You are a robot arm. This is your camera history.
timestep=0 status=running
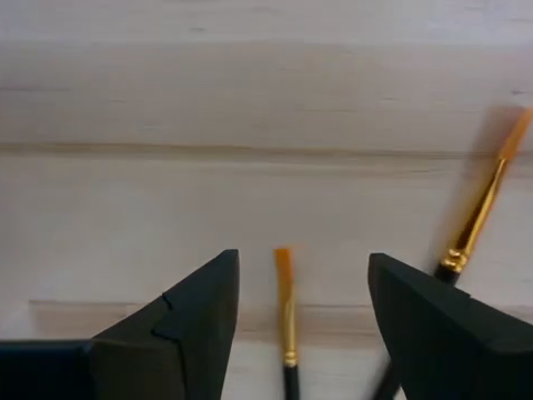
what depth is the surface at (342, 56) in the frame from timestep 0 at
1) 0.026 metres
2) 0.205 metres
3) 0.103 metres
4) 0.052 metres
3
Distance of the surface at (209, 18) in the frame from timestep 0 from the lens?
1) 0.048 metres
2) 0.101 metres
2
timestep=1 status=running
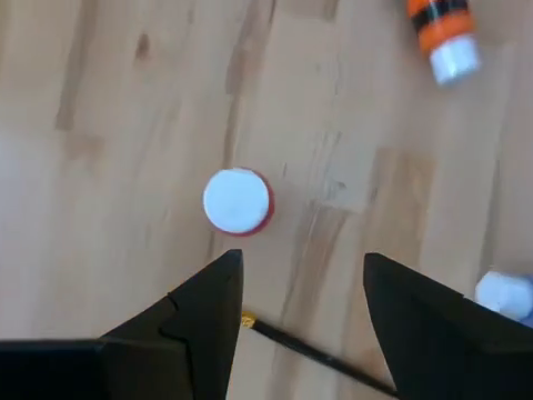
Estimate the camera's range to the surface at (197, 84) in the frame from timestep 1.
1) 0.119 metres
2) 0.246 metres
2
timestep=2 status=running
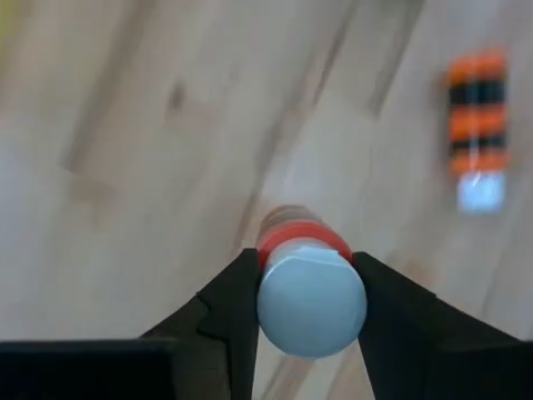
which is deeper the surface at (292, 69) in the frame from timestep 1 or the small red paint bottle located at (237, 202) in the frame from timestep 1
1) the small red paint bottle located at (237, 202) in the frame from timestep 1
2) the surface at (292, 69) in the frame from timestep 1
2
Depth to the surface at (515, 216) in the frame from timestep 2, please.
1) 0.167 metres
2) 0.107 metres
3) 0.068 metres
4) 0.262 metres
4
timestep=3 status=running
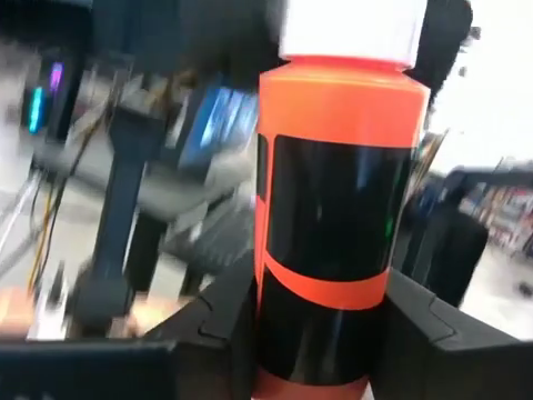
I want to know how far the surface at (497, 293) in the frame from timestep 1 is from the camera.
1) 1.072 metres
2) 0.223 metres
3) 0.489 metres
2
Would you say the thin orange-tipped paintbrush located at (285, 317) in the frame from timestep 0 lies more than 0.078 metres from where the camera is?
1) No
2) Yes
2
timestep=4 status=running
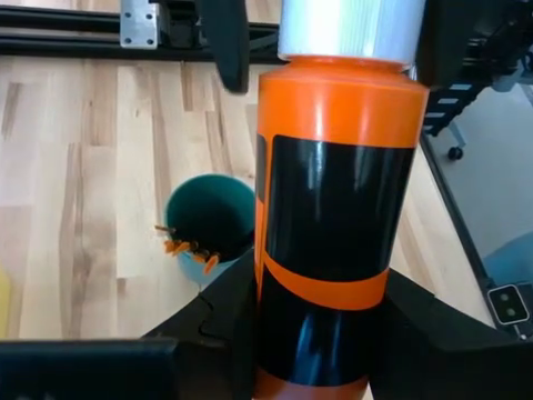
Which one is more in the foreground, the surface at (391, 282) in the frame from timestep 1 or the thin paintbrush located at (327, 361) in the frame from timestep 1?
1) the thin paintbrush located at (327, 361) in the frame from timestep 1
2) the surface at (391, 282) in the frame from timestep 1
2
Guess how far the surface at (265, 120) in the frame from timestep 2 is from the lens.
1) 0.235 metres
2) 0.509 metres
1
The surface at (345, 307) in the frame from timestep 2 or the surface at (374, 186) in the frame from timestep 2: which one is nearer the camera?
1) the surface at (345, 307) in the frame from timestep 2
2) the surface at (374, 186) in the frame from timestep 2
1
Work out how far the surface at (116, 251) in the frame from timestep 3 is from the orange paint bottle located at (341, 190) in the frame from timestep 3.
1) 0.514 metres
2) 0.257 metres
1
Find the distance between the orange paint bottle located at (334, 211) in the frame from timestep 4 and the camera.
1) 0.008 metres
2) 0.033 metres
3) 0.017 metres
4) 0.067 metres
4
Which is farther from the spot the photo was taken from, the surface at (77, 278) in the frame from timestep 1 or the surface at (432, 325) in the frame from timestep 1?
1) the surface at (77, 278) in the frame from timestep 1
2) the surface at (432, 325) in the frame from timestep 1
1
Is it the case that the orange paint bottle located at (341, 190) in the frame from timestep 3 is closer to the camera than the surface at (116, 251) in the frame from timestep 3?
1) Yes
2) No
1
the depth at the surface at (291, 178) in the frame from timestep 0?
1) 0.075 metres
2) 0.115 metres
2
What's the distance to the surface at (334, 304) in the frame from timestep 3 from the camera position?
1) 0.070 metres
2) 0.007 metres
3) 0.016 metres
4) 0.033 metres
1
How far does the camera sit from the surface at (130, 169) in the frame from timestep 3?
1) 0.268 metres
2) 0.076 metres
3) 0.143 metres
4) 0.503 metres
4
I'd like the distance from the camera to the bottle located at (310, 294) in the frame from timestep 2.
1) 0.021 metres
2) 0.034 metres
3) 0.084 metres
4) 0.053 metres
3
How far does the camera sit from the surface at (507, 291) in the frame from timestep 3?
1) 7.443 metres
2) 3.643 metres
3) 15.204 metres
2
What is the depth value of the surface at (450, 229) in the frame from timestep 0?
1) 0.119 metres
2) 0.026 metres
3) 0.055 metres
1
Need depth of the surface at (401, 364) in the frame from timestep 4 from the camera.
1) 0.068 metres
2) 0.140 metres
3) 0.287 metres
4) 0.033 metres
1
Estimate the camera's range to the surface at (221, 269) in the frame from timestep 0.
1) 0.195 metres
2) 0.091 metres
2
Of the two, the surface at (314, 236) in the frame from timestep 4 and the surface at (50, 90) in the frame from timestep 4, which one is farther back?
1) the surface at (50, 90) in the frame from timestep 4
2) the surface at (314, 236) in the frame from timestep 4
1
